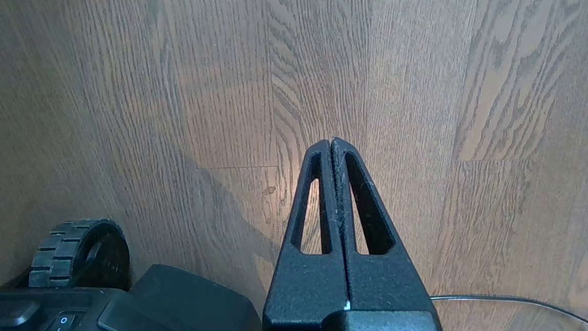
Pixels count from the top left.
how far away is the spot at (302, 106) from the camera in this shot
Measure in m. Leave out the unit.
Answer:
0.437
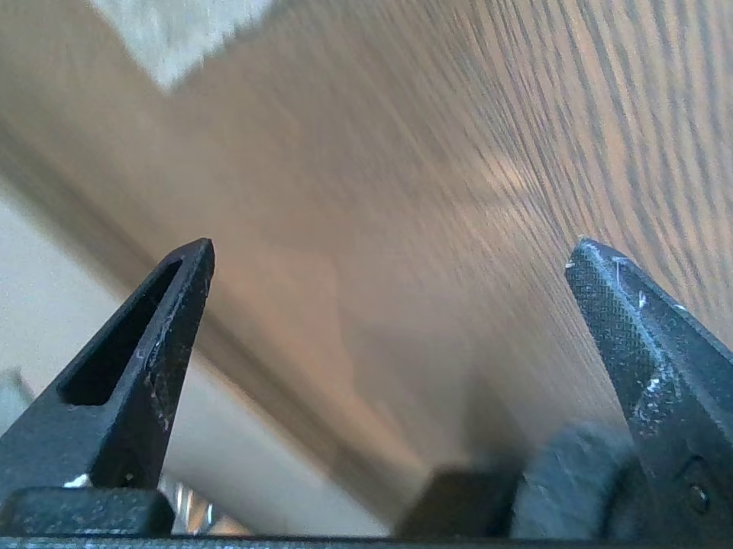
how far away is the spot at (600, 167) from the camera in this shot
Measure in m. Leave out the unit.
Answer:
0.214
